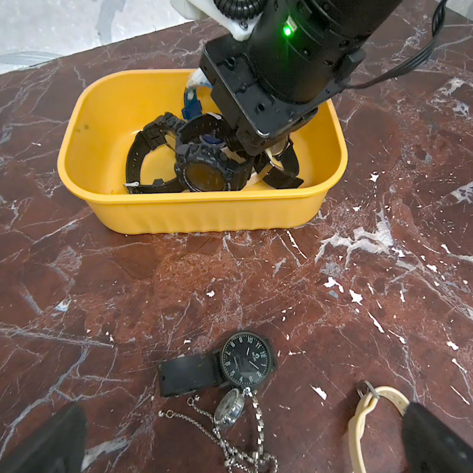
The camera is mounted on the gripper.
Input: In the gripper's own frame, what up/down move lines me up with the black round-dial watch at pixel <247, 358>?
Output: Down 9.1 cm
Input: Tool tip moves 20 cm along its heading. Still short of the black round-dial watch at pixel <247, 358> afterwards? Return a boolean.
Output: False
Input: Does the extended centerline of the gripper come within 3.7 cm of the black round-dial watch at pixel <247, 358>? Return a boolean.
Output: False
